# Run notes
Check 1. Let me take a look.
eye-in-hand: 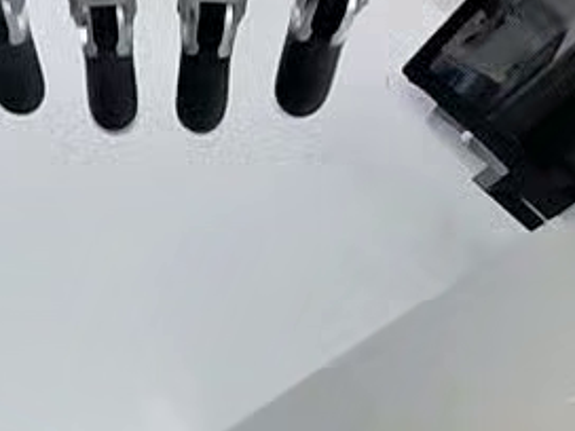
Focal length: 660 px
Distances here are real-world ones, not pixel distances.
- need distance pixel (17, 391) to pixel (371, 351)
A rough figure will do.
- Roughly 33 cm in a straight line.
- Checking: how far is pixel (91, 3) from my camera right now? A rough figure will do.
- Somewhere near 16 cm.
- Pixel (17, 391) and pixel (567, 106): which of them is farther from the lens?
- Pixel (567, 106), I'd say.
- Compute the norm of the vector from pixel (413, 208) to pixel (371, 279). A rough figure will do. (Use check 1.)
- Somewhere around 16 cm.
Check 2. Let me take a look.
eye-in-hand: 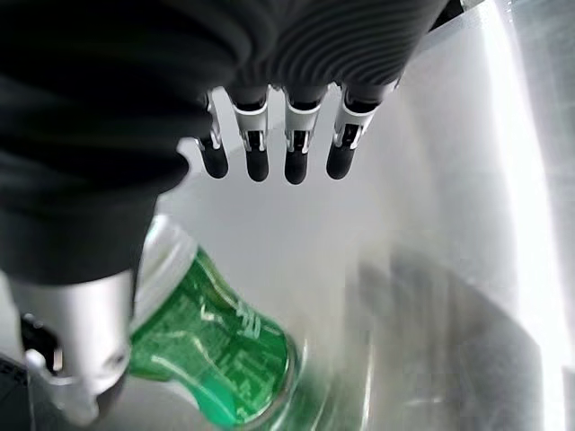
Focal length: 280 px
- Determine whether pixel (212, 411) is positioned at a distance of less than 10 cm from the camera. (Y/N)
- N
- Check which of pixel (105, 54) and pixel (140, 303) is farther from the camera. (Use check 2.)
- Probably pixel (140, 303).
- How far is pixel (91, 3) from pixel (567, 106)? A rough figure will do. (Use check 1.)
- That's roughly 117 cm.
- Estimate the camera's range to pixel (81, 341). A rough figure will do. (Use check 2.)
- About 7 cm from the camera.
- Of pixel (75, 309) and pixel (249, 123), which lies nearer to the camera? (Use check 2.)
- The nearer one is pixel (75, 309).
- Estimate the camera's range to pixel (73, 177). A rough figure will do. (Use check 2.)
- Roughly 5 cm from the viewpoint.
